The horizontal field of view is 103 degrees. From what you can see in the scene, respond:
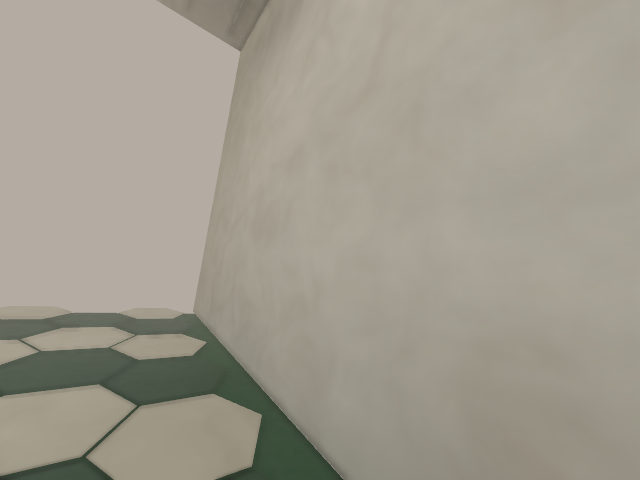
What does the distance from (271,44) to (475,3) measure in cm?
215.4

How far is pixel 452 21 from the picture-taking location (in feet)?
2.748

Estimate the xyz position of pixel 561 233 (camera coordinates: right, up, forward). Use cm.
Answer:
(50.3, 1.4, 53.3)

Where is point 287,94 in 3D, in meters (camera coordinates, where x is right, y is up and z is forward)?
(-0.236, 1.058, 1.863)

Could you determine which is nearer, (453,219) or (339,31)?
(453,219)

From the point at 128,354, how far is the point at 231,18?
3593 mm

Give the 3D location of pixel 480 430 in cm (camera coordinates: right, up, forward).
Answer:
(36.7, -43.6, 58.7)

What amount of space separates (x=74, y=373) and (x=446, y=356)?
1.746 metres

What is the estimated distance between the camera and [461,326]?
657mm

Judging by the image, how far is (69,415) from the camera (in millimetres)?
995

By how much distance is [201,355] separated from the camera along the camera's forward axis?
5.817 feet

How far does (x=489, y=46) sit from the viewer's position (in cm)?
72.4

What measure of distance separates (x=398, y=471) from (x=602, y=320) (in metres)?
0.639

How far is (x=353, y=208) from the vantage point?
106.9 cm

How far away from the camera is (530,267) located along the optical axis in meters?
0.565

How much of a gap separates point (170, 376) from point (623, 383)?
172.6 centimetres

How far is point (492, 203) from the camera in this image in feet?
2.127

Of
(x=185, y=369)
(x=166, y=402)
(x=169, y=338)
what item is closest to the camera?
(x=166, y=402)

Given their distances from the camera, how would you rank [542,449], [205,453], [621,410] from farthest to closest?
[205,453] → [542,449] → [621,410]

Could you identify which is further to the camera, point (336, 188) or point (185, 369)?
point (185, 369)

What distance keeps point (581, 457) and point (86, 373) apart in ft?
6.251

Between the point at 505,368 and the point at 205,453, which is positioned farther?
the point at 205,453

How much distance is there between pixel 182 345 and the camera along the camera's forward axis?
1.892 metres
